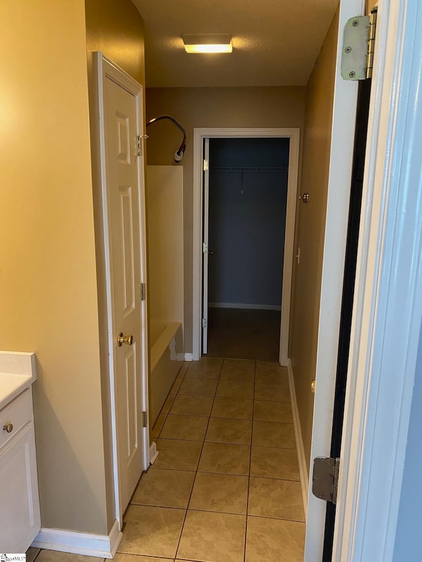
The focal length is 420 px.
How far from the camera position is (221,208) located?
18.7 ft

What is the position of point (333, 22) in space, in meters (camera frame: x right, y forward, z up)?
(0.61, 2.07, 1.29)

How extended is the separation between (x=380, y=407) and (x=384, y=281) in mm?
202

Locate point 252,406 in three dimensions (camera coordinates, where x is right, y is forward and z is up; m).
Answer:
(0.33, 3.23, -0.97)

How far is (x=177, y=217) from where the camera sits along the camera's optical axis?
378cm

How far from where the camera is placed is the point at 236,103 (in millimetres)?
3514

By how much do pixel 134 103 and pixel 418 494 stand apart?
198cm

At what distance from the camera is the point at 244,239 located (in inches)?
226

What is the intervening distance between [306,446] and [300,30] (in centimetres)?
231

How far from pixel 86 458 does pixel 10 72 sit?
1603mm

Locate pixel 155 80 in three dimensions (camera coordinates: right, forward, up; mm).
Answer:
(-441, 3324, 1610)

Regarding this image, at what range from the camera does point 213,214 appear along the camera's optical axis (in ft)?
18.9

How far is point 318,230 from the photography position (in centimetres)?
224

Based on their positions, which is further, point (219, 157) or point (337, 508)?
point (219, 157)

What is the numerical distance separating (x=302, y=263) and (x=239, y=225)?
2696 mm

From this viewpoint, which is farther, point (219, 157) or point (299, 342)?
point (219, 157)

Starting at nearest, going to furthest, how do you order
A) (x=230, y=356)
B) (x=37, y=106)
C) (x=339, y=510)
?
(x=339, y=510), (x=37, y=106), (x=230, y=356)

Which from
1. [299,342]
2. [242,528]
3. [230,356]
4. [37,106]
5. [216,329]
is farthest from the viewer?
[216,329]

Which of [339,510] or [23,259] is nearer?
[339,510]

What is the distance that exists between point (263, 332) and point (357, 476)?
4246 mm

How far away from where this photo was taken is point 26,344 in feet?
5.81

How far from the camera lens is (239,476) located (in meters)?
2.43

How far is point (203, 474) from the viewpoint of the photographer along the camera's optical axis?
2.44 m
